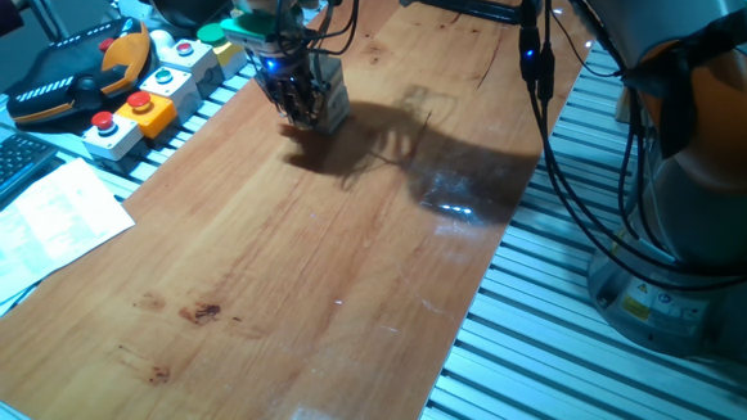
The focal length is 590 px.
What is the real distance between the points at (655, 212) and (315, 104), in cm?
56.2
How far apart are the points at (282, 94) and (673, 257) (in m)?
0.656
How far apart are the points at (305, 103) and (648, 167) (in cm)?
55.8
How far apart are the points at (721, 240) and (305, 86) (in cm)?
64.5
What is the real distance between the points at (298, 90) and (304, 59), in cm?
6.0
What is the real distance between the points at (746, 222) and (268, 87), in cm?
74.5
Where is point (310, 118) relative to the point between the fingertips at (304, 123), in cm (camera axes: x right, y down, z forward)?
1.7, -0.6, -3.2
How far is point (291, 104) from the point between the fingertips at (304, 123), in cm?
4.3
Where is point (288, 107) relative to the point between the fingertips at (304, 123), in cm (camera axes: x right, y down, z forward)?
-2.2, -2.6, -2.7
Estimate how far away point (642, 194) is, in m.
0.707
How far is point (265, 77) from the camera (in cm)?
100.9
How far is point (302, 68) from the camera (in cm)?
94.5
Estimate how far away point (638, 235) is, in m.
0.704
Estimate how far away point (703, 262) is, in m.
0.660
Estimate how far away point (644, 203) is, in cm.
69.9
